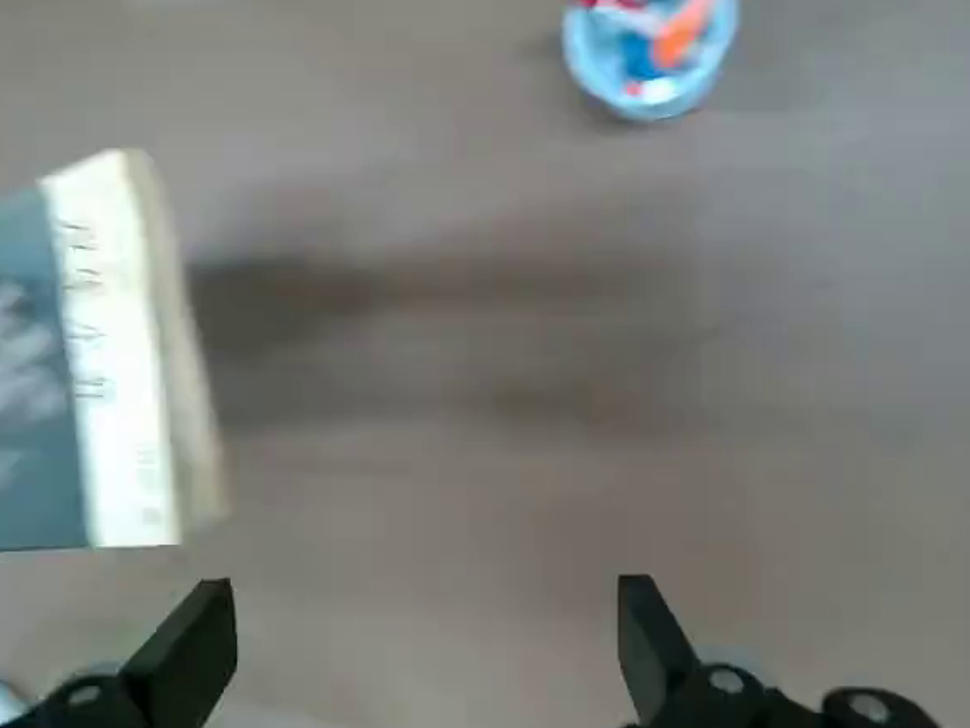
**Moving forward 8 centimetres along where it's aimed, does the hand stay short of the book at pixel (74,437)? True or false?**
true

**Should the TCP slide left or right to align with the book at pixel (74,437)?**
Left, that's it.

